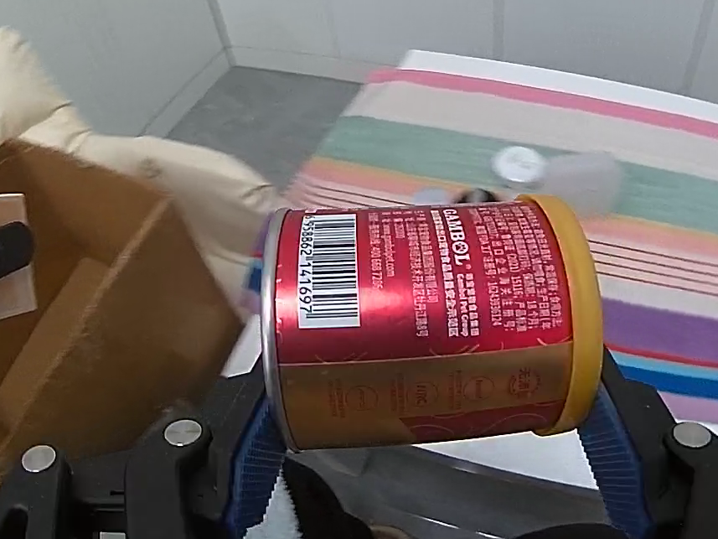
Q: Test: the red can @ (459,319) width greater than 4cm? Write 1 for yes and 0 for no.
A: 1
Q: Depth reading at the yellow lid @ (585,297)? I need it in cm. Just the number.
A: 9.4
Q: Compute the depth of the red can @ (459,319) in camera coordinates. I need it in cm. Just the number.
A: 9.2
